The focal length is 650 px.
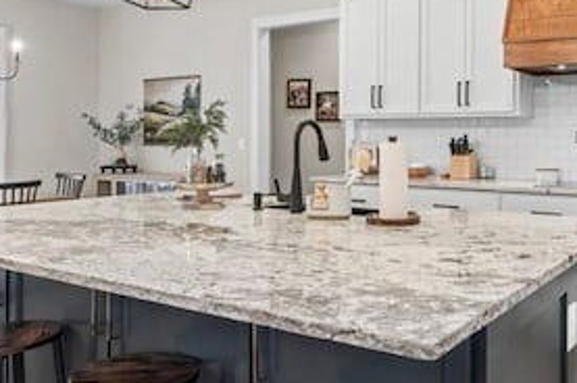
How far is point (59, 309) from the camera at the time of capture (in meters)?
2.36

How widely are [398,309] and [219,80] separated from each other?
18.6 ft

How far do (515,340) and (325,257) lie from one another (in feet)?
1.78

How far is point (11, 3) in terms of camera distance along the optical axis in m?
7.08

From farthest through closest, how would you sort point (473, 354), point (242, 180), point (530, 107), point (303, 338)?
point (242, 180) > point (530, 107) > point (303, 338) > point (473, 354)

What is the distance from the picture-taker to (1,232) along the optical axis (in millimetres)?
2368

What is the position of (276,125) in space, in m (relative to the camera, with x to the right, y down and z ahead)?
(-0.11, -0.80, 7.87)

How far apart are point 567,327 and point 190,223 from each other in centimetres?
138

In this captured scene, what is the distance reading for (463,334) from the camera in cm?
106

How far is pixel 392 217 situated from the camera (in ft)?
7.53

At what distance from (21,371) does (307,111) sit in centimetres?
553

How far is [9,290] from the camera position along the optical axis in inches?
100

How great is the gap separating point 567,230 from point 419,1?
286 centimetres

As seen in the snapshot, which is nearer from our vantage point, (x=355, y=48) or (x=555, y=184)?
(x=555, y=184)

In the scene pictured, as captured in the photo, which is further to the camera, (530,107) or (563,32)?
(530,107)

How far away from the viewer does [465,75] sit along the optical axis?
171 inches

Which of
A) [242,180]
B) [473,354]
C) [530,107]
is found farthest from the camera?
[242,180]

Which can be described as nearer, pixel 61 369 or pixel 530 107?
pixel 61 369

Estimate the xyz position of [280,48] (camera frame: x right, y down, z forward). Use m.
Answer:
(-0.07, -1.71, 7.74)

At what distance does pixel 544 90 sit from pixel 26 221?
3.31 meters

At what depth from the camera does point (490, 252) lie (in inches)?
67.4

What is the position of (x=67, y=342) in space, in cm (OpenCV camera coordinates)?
(-70, 49, 234)

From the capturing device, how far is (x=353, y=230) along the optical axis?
7.34 ft
